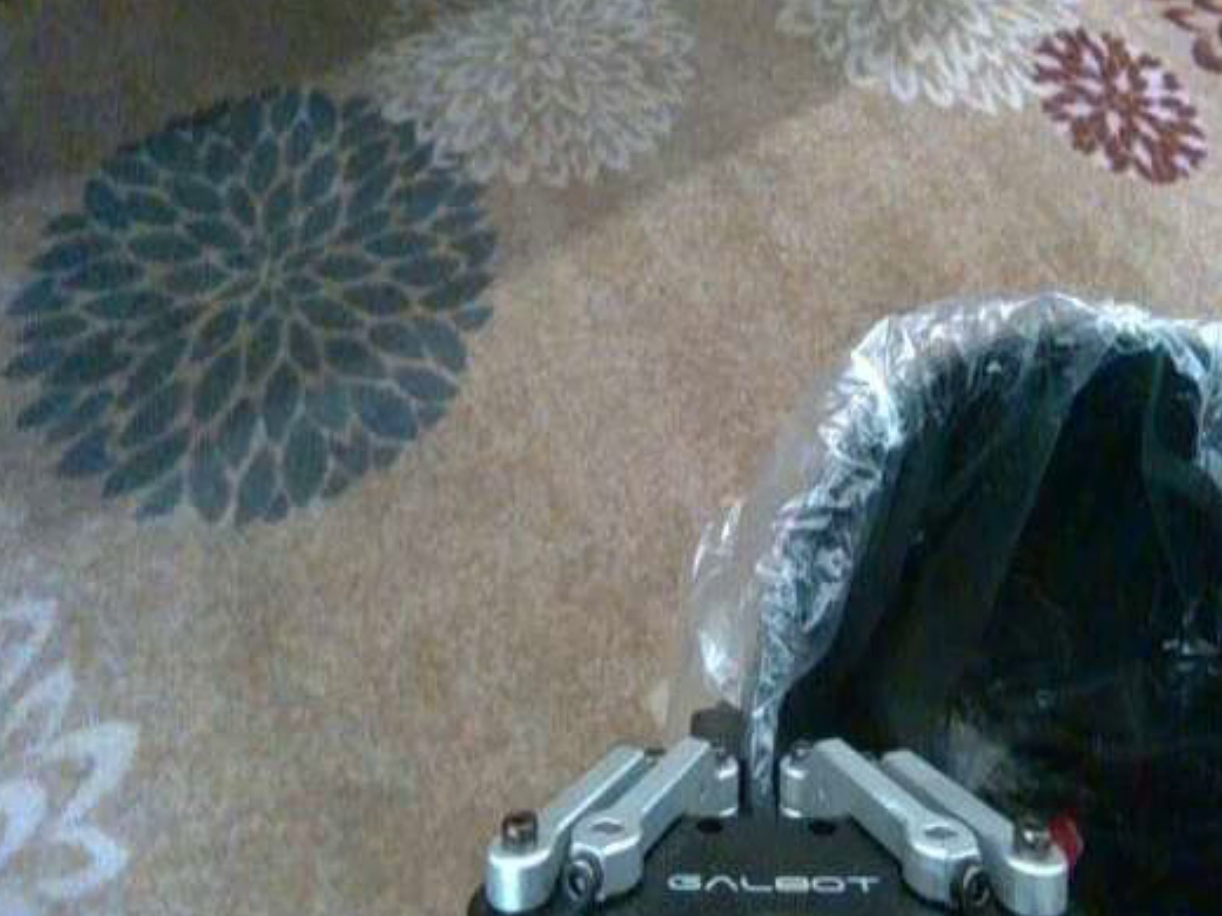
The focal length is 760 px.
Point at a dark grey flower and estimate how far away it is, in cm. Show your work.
Location: (247, 315)
Edges: (67, 216), (448, 400)
Apparent span = sqrt((448 - 67)^2 + (400 - 216)^2) = 423 px
Real span ≈ 34.7 cm
Distance from the camera = focal length * real span / apparent span = 760 * 34.7 / 423 = 62.3 cm
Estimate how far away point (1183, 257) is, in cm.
79.2
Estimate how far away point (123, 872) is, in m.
0.446
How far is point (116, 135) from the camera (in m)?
0.675
